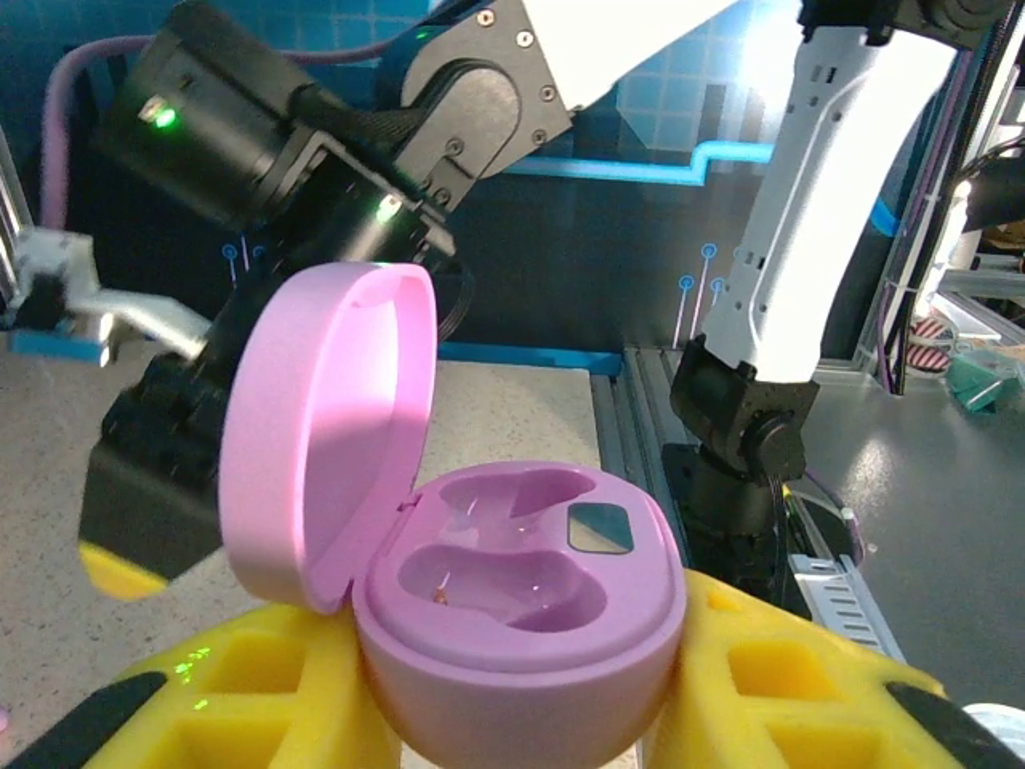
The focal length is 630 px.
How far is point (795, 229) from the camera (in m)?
0.344
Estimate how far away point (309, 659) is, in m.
0.071
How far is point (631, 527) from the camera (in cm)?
8.1
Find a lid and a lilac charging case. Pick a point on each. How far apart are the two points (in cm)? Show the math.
Lid: at (317, 505), depth ≈ 7.1 cm
Lilac charging case: at (518, 591), depth ≈ 7.2 cm
Difference across the image ≈ 2.5 cm
Depth difference = 7.2 - 7.1 = 0.1 cm
Total distance = sqrt(difference across the image^2 + depth difference^2) = sqrt(2.5^2 + 0.1^2) = 2.5 cm
